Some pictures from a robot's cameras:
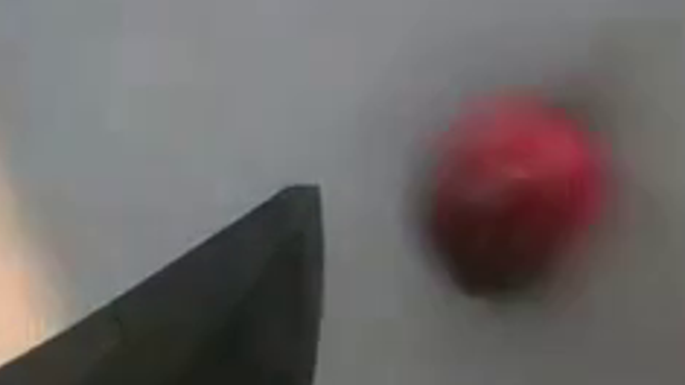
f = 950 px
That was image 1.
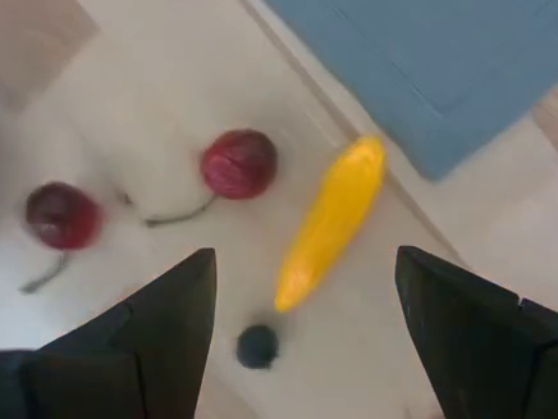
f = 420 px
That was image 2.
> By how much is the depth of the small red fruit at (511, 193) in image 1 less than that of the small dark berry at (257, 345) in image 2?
3.2 centimetres
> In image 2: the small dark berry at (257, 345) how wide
About 1.5 centimetres
